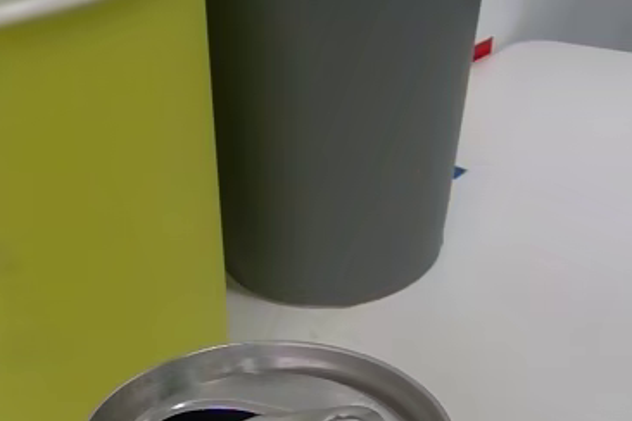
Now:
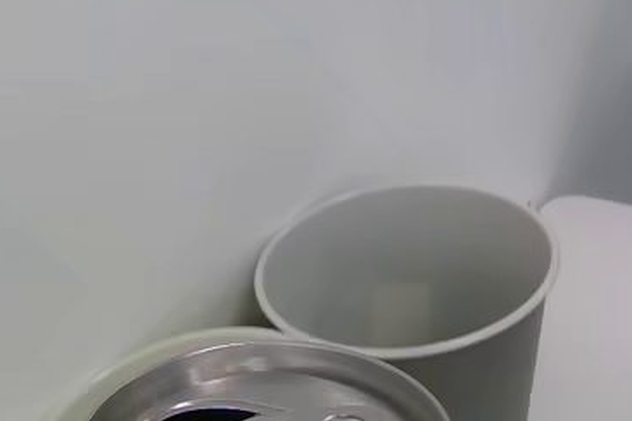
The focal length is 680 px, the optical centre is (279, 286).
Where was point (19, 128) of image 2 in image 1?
out of view
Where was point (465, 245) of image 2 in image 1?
out of view
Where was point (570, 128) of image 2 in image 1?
out of view
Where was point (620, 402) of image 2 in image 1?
[570, 196]
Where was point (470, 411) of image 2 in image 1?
[373, 64]
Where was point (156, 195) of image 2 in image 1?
out of view
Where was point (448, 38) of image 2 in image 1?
out of view
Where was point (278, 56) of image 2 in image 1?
out of view
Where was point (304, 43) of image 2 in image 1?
out of view
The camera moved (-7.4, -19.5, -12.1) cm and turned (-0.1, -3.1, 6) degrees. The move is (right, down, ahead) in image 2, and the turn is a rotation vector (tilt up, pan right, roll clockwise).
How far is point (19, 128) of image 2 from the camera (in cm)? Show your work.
In image 1: out of view, so can't triangulate
Depth by eye ≈ 36.9 cm
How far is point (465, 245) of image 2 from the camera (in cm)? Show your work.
In image 1: out of view, so can't triangulate
Depth by eye ≈ 53.6 cm
